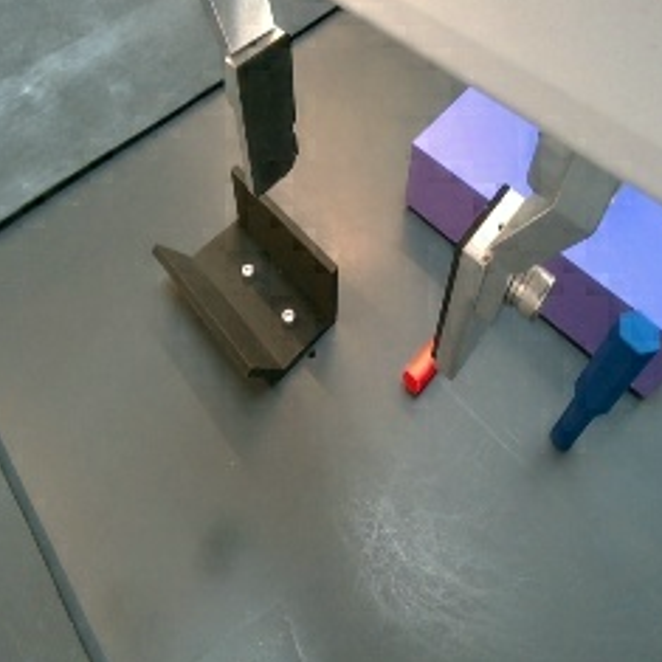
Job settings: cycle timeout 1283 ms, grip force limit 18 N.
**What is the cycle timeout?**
The cycle timeout is 1283 ms.

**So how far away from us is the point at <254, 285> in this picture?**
36.8 centimeters

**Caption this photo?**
A robot gripper above a dark surface with a black bracket and several coloured objects.

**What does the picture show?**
Two metal gripper fingers reach over a grey surface holding a black angled bracket with two screws, a small red piece, a blue peg-like object and a purple-blue block.

